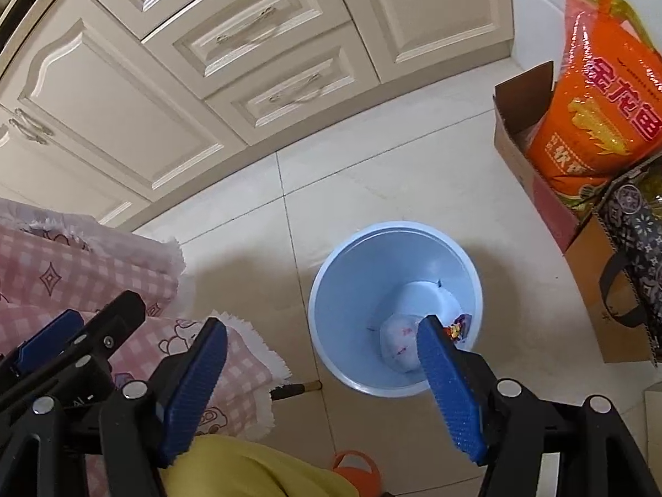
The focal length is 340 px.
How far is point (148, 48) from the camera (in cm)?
58.2
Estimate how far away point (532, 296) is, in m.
0.594
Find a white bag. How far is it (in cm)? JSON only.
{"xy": [400, 339], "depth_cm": 62.6}
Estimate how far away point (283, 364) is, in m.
0.401
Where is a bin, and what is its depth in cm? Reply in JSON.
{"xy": [348, 253], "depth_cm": 51.6}
